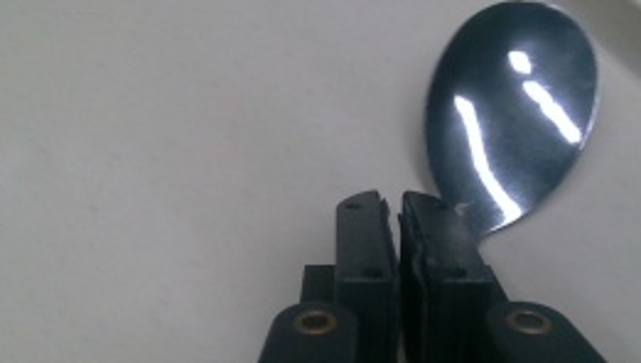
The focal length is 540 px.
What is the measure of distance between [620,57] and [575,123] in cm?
4.9

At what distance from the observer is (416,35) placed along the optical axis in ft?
0.45

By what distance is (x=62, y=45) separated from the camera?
0.14m

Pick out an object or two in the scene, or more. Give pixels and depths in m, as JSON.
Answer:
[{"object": "tray", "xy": [74, 94], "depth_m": 0.137}, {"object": "spoon", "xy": [514, 148], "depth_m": 0.095}]

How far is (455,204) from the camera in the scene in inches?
3.75

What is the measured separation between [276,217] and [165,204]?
1.00 inches

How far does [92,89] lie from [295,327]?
0.315 ft

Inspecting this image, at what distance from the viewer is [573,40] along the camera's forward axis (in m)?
0.10

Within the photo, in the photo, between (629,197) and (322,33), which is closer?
(629,197)

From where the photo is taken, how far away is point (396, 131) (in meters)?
0.13

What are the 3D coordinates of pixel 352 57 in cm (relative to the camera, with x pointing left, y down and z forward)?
(-0.8, -3.1, 13.6)

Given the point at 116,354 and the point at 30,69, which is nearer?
the point at 116,354

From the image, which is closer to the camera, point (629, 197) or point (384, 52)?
point (629, 197)

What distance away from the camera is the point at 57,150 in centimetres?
13.0

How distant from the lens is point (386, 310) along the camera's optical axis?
7.4 centimetres

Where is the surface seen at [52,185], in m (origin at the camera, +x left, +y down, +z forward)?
(0.062, 0.001, 0.126)

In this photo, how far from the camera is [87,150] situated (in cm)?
12.9

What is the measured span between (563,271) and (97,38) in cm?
12.8
